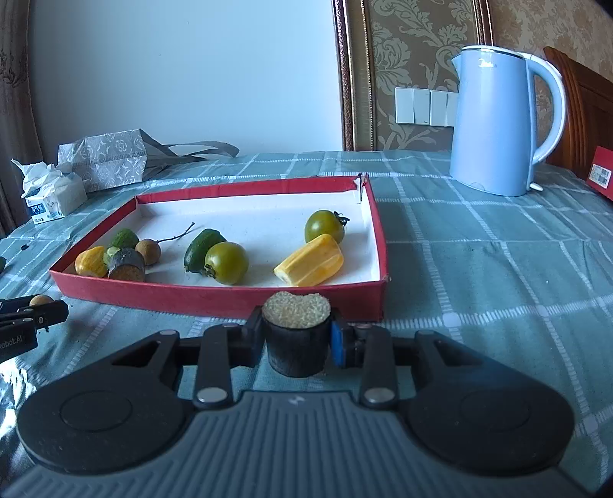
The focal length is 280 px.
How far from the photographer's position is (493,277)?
200 mm

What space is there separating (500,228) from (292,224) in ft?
0.798

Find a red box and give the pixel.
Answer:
(602, 176)

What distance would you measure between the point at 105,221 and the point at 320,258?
0.280 m

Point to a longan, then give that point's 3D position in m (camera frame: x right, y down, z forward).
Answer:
(148, 251), at (-0.142, 0.008, 0.252)

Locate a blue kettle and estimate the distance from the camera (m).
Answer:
(498,122), 0.317 m

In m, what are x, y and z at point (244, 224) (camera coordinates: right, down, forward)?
(-0.057, -0.022, 0.317)

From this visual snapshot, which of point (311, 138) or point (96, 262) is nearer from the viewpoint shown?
point (96, 262)

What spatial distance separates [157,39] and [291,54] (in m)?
0.430

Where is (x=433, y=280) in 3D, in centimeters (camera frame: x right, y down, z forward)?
(11.3, 3.0, 21.2)

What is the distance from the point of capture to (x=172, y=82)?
2.277 ft

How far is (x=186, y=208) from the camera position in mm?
361

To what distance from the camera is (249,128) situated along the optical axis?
2.415ft

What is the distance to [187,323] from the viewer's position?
0.641 feet

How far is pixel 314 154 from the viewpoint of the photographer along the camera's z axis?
1.937 feet

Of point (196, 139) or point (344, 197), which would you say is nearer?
point (344, 197)

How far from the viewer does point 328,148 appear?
0.725m

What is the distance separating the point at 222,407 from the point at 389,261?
212 mm

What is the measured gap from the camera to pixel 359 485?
3.3cm

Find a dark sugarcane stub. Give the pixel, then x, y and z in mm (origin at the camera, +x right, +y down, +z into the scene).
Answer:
(295, 340), at (0, 40, 114)

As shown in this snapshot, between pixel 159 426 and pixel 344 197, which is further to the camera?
pixel 344 197
